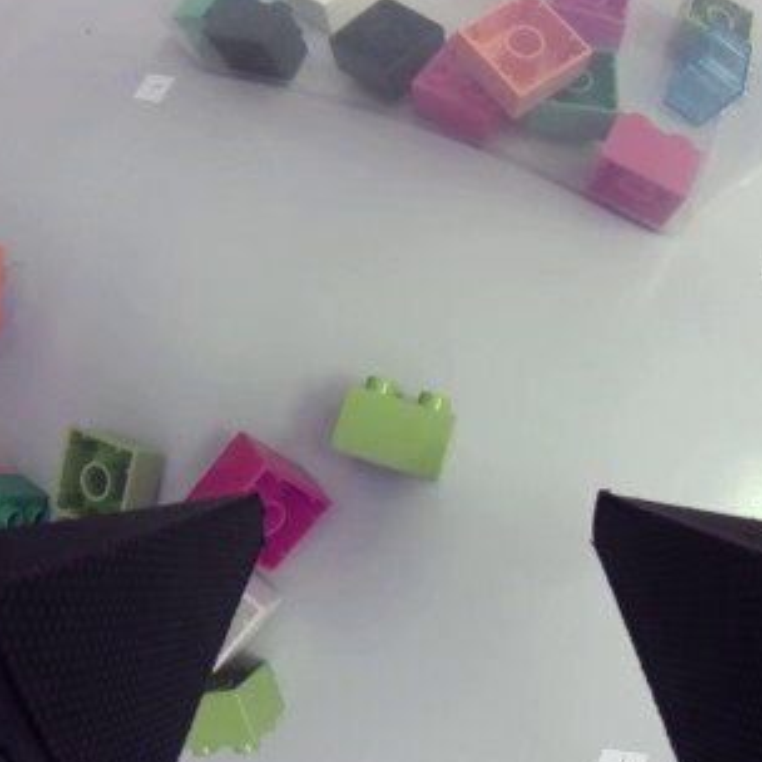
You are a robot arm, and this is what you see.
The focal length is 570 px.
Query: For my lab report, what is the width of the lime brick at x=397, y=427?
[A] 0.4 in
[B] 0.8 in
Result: [B] 0.8 in
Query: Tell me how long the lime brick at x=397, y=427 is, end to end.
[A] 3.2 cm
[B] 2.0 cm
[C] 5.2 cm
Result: [A] 3.2 cm
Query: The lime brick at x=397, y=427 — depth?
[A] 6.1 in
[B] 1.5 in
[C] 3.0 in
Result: [A] 6.1 in
